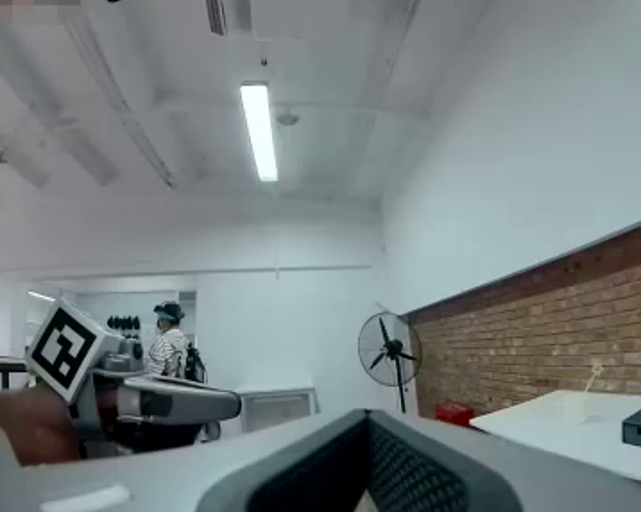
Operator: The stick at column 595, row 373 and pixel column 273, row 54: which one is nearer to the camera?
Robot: the stick at column 595, row 373
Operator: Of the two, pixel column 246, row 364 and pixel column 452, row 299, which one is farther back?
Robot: pixel column 246, row 364
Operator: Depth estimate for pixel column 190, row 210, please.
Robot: 12.4 ft
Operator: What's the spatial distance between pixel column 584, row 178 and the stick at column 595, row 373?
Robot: 3.0 ft
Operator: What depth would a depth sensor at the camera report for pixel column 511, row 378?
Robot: 4.6 ft
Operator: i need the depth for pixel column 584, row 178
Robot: 2.6 ft
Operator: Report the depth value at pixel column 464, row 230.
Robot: 5.8 ft
